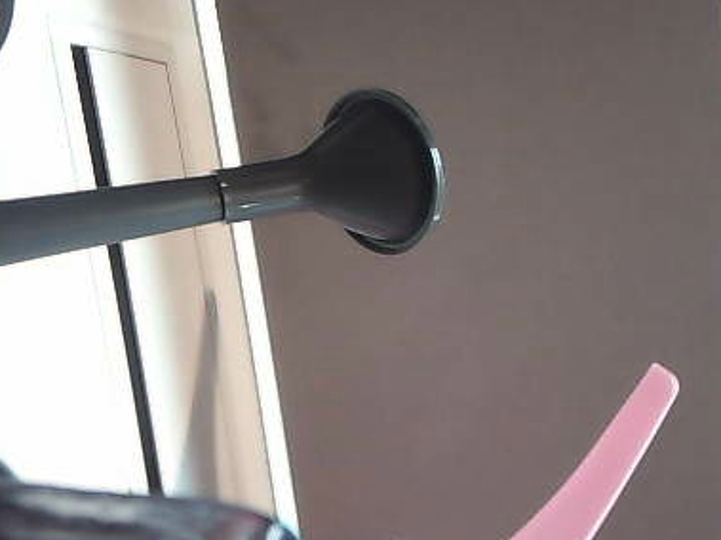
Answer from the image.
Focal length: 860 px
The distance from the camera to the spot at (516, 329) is 0.567 m.
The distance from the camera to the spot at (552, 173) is 0.549 m.
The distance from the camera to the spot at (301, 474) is 0.635 m.
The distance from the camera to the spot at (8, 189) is 0.443 m.
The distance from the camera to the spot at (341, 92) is 0.594 m.
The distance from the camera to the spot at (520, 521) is 0.577 m.
